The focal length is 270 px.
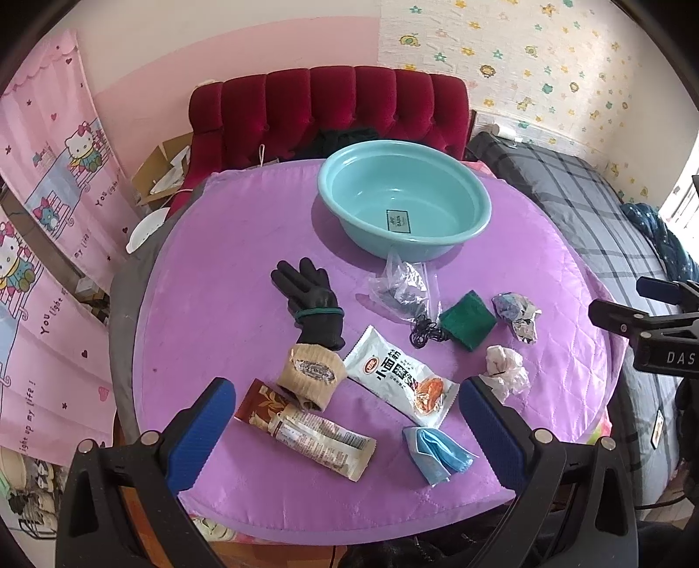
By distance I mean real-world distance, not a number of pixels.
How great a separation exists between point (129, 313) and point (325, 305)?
31.8cm

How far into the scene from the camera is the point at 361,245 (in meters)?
0.39

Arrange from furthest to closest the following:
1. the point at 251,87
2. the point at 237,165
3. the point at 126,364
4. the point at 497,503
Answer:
the point at 237,165 > the point at 251,87 > the point at 126,364 > the point at 497,503

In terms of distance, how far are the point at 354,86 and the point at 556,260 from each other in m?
0.99

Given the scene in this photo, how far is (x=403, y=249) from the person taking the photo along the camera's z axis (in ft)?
1.10

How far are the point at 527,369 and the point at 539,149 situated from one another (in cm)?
154.9

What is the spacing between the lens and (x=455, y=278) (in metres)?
0.39

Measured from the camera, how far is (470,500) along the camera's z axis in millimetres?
237

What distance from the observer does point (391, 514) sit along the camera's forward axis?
0.771 feet

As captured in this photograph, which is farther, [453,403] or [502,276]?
[502,276]

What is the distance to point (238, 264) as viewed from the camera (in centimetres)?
39.8

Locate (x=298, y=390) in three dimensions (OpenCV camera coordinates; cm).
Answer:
(-4.9, 9.2, 26.8)

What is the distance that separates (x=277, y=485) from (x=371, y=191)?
0.49 m

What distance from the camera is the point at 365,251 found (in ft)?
1.38

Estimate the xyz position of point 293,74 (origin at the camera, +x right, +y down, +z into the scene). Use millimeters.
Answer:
(-207, -922, 785)

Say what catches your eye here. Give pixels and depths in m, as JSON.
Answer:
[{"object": "beige knitted cuff", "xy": [313, 378], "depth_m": 0.279}, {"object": "folded blue mask", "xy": [435, 450], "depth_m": 0.251}, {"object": "black glove", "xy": [313, 306], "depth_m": 0.326}, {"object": "white snack packet", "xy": [402, 376], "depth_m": 0.300}, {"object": "brown snack wrapper", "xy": [306, 431], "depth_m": 0.273}]

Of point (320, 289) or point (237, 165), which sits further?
point (237, 165)

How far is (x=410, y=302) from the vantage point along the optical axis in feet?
1.10
